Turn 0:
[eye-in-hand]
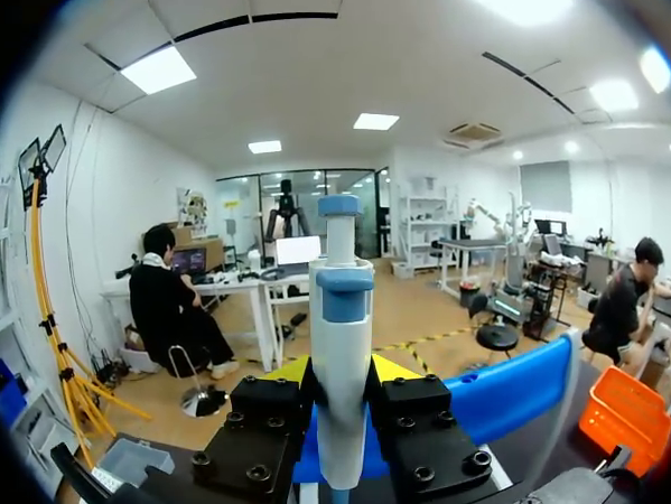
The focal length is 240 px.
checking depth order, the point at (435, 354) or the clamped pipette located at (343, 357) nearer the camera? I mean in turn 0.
the clamped pipette located at (343, 357)
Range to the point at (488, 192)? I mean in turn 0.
approximately 4.56 m
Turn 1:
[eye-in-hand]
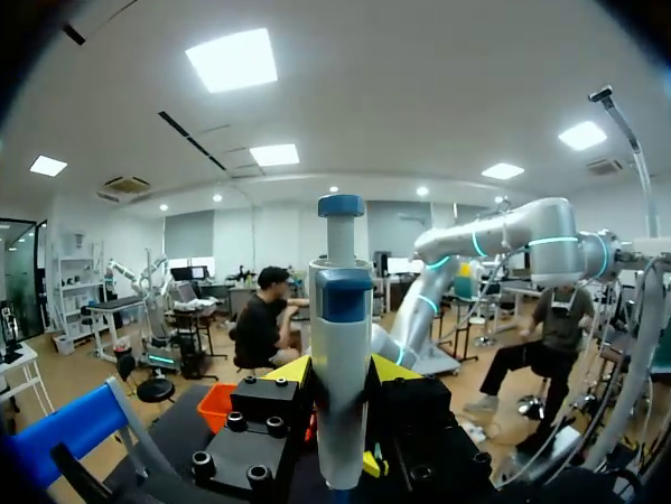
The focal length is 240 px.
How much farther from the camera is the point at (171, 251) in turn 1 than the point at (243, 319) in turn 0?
2.44 m
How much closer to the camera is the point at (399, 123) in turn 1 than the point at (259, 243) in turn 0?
3.24 m
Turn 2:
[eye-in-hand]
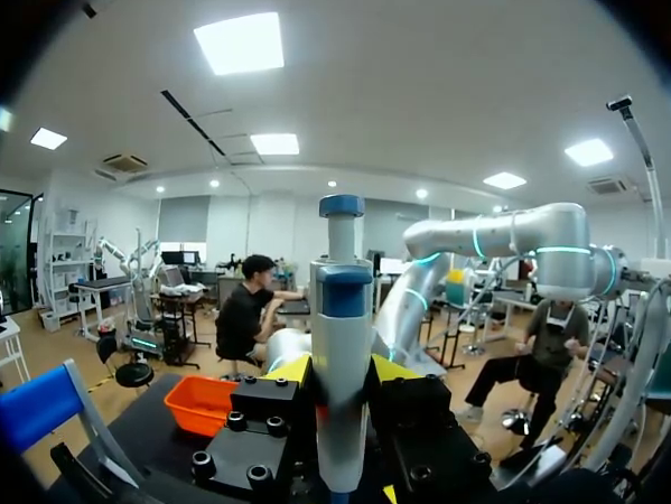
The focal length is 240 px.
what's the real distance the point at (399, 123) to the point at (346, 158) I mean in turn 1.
approximately 1.13 m
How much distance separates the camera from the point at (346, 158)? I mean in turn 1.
approximately 3.30 m
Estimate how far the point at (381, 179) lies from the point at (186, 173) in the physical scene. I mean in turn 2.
approximately 3.46 m
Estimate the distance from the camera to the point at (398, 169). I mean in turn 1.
approximately 3.77 m
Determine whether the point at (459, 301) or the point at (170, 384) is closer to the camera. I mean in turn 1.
the point at (170, 384)
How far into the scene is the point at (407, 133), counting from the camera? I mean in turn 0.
approximately 3.75 m
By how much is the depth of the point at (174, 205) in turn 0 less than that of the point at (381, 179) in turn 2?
0.88 m
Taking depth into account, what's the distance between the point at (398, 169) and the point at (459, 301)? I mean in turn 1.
approximately 2.48 m
